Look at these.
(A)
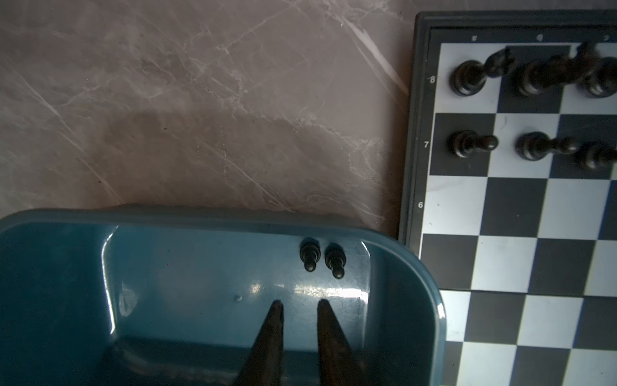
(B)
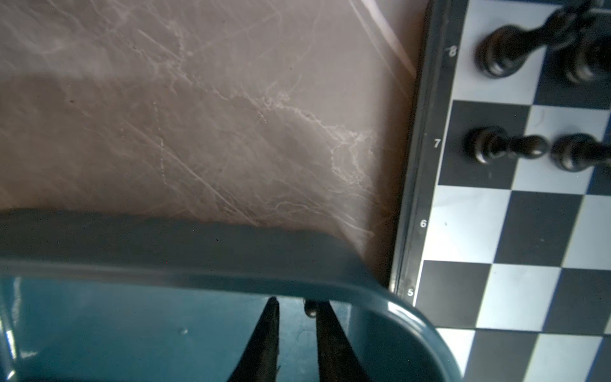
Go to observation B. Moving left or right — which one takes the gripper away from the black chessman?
left
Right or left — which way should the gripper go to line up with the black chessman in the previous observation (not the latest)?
right
